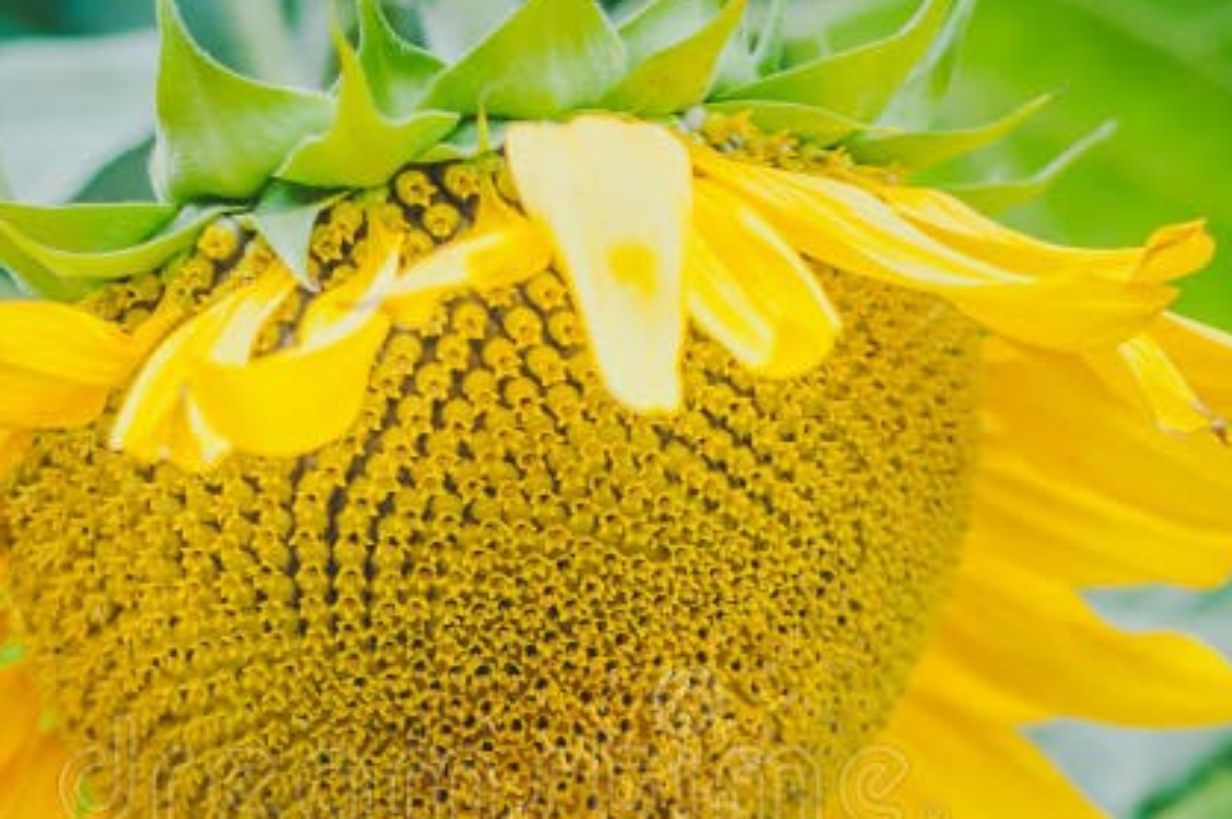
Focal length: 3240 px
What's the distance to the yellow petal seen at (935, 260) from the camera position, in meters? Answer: 0.481 metres
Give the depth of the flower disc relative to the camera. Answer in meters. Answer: 0.506 metres
